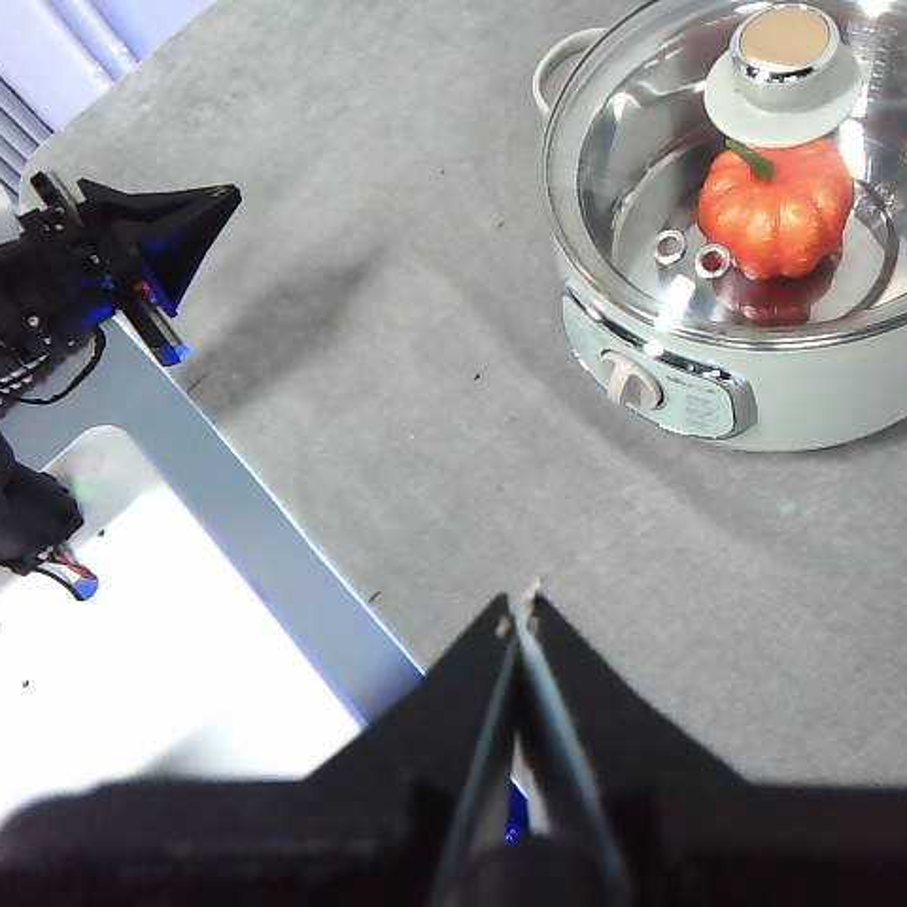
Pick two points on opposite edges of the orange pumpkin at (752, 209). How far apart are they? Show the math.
Physical span ≈ 7.8 cm
Opposite edges: (697, 212), (850, 206)
Span in the image = √((850 - 697)² + (212 - 206)²) = 153 px
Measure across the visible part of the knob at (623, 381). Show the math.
Physical span ≈ 3.4 cm
Opposite edges: (603, 366), (657, 405)
Span in the image = √((657 - 603)² + (405 - 366)²) = 67 px
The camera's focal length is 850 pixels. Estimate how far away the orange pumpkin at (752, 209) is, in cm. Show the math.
Depth = focal length × physical span / span in the image = 850 × 7.8 / 153 = 43.3 cm
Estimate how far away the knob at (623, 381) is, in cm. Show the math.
Depth = focal length × physical span / span in the image = 850 × 3.4 / 67 = 43.1 cm
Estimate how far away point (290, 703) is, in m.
0.501
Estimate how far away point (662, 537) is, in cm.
49.6
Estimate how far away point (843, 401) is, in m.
0.419
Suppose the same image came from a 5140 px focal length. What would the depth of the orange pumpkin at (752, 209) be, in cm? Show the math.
Depth = focal length × physical span / span in the image = 5140 × 7.8 / 153 = 262.0 cm
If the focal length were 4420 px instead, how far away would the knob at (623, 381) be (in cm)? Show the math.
Depth = focal length × physical span / span in the image = 4420 × 3.4 / 67 = 224.3 cm
